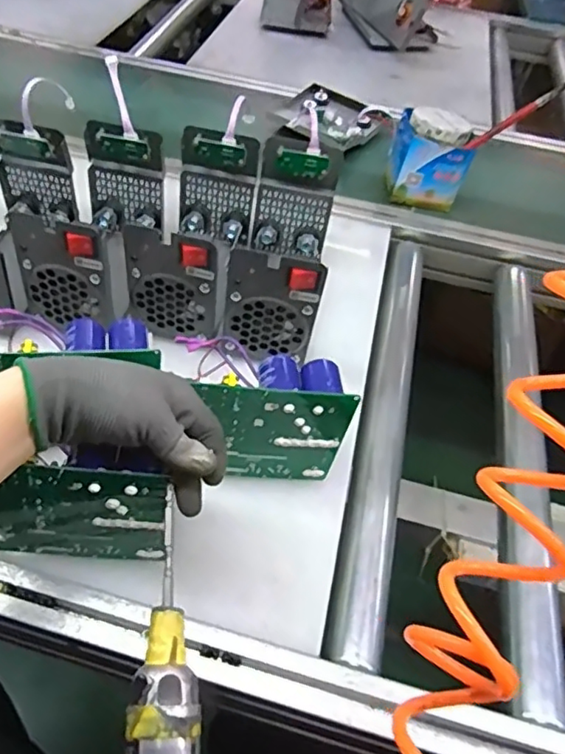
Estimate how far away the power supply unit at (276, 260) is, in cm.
66.6
